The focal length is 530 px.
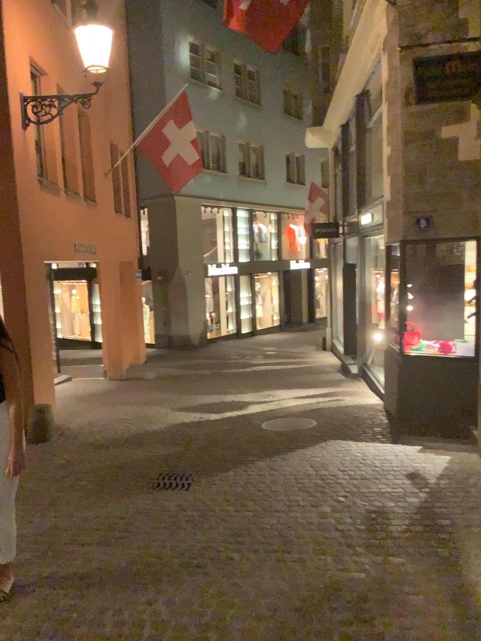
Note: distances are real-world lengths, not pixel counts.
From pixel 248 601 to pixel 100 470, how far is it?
2.57 meters

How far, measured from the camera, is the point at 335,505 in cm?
401

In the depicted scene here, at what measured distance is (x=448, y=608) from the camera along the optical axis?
267 centimetres

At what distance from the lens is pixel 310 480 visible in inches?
180

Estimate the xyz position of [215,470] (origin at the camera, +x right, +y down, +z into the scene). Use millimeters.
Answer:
(-222, 1454, 4922)

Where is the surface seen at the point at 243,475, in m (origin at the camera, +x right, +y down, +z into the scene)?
(0.03, 1.45, 4.76)

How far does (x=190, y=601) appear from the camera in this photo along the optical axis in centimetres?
281

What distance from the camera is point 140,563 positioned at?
3.23 metres

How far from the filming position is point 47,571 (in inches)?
125

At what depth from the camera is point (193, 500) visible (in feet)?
13.8

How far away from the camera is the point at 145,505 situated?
414 centimetres

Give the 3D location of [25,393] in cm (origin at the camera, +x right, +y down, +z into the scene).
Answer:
(-118, 44, 293)

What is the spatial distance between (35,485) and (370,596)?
3041mm

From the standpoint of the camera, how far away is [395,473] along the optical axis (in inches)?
184
